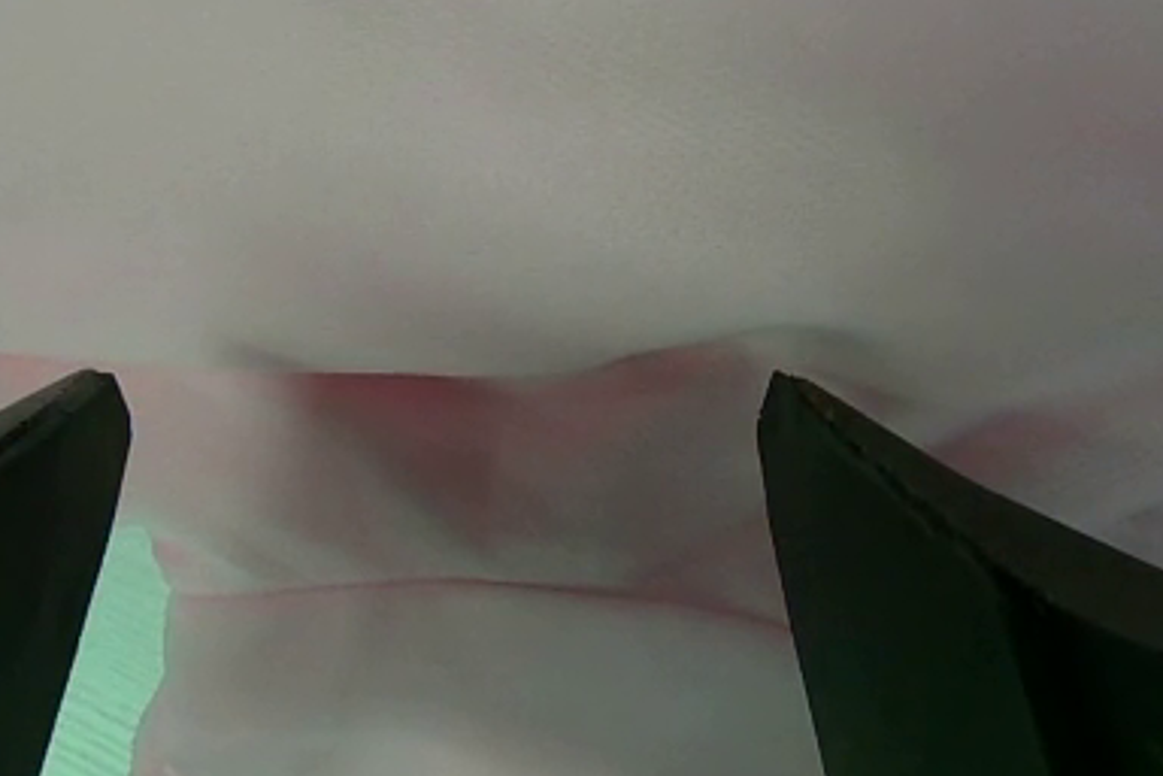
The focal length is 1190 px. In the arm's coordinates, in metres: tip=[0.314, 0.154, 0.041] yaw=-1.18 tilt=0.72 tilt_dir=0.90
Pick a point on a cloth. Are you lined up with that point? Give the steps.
Cloth: pixel (434, 1)
Spot straight below the gripper: (525, 334)
Offset right in the image: about -0.014 m
Offset up in the image: about 0.048 m
Image right, in the arm's axes = (cos(yaw), sin(yaw)) = (cos(-1.18), sin(-1.18)) = (0.381, -0.925)
Image up, in the arm's axes = (-sin(yaw), cos(yaw)) = (0.925, 0.381)
Move = offset right * image right + offset up * image up = -0.014 * (0.381, -0.925) + 0.048 * (0.925, 0.381) = (0.039, 0.031) m
Goal = tip + move = (0.314, 0.154) + (0.039, 0.031) = (0.353, 0.185) m
Distance to move = sqrt(0.039^2 + 0.031^2) = 0.050 m
Lined up (within 0.02 m)? 0.050 >= 0.02, so no
